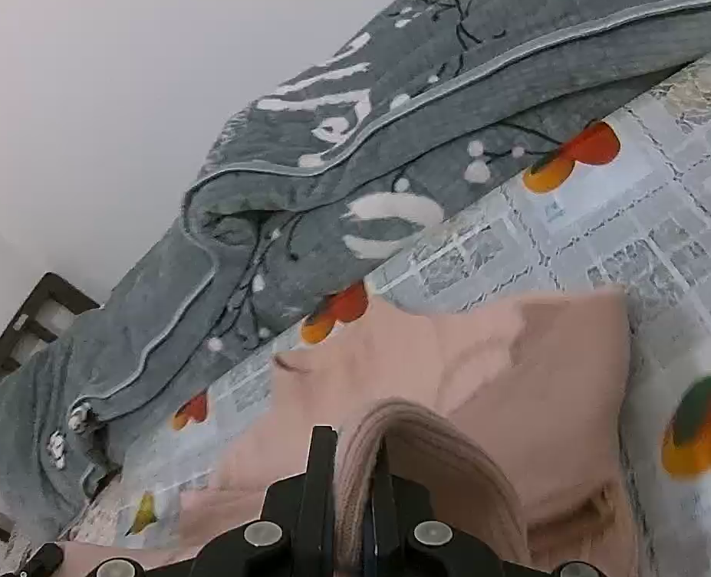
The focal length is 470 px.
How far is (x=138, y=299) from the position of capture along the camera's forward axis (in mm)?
660

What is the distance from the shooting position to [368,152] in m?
0.42

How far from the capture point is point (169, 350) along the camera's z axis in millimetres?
579

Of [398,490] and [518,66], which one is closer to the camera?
[398,490]

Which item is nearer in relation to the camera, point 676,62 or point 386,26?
point 676,62

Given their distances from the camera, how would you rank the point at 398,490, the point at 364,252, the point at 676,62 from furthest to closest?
the point at 364,252 → the point at 676,62 → the point at 398,490

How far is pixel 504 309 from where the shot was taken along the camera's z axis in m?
0.31

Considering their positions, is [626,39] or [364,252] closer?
[626,39]

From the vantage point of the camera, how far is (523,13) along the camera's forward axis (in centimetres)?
33.1

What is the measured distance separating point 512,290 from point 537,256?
0.03 metres

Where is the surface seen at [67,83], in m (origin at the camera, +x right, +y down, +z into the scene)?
(-0.586, -0.433, 0.777)

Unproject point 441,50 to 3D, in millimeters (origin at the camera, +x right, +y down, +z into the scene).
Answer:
(80, -222, 396)

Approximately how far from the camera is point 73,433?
61.8 centimetres

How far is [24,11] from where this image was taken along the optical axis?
0.66 meters

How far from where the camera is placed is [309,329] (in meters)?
0.44

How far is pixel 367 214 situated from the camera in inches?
17.07

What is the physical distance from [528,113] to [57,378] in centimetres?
91.4

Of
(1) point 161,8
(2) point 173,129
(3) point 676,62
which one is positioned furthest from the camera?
(2) point 173,129

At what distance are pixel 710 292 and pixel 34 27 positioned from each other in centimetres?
110.9

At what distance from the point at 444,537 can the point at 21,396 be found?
3.274ft

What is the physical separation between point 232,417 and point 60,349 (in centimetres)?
59.1

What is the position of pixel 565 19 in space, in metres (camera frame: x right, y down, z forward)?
(0.164, -0.214, 0.303)

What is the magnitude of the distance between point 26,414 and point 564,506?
37.65 inches
